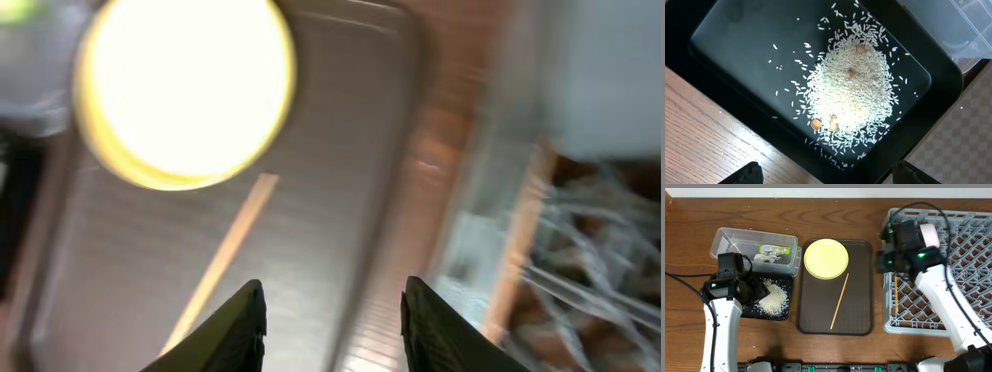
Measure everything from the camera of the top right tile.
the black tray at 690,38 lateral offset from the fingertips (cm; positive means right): -15.0
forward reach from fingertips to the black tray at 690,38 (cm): 14.8
